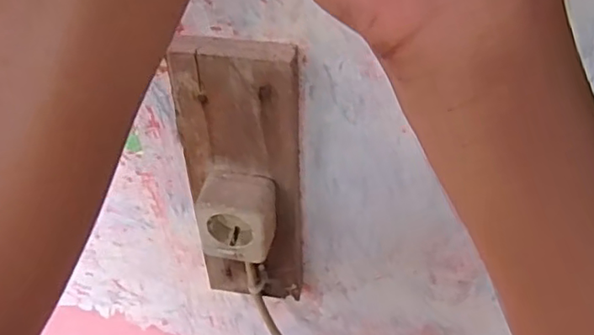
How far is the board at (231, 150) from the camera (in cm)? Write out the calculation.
Opposite edges: (231, 38), (238, 293)
Real size ~ 21.6 cm
Size in pixels = sqrt((238 - 231)**2 + (293 - 38)**2) = 255 px
Focal length ~ 590 px
Distance = focal length * real size / size in pixels = 590 * 21.6 / 255 = 50.0 cm
